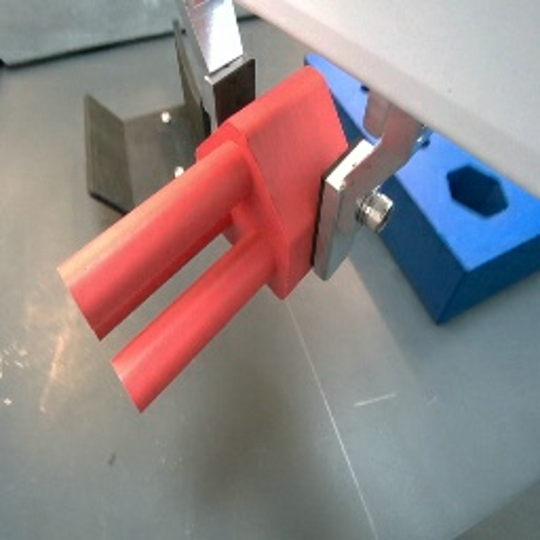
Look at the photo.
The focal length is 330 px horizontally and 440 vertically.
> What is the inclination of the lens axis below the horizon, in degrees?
52
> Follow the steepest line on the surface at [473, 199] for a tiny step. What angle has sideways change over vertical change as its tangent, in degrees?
1
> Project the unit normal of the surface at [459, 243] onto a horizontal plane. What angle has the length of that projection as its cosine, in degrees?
89
